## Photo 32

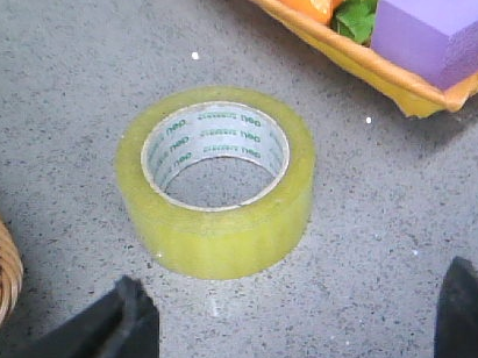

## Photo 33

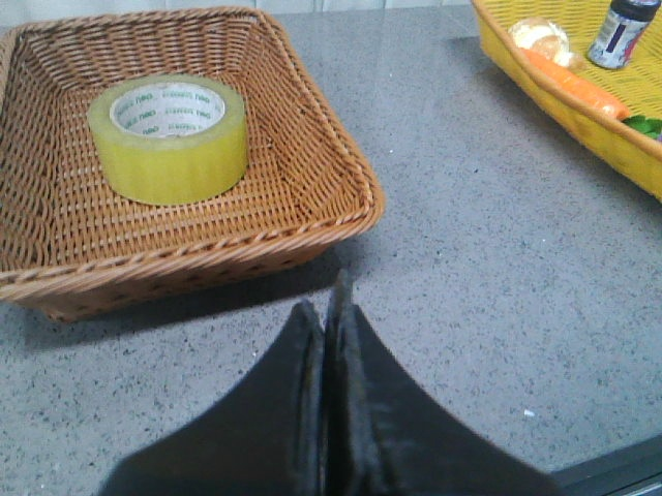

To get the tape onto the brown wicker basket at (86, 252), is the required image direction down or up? Down.
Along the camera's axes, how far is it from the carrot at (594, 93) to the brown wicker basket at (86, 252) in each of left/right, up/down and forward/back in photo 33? Left: 15.9 in, down: 5.5 in and back: 5.4 in.
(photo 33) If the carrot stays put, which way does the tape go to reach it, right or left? Right.
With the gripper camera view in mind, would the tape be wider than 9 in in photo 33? No.
